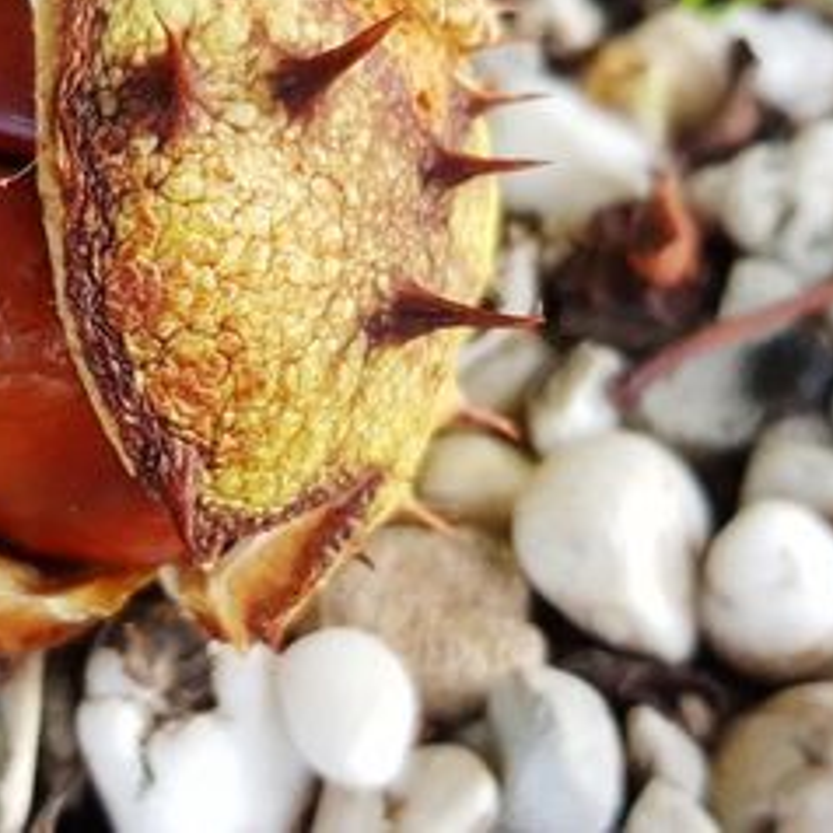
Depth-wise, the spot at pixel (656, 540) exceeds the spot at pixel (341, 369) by 4.1 cm.
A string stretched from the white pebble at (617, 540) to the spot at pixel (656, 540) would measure 0.4 cm.
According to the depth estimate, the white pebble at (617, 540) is 23.7 cm from the camera.
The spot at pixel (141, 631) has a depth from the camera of 23.6 cm.
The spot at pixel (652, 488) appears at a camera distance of 24.1 cm.
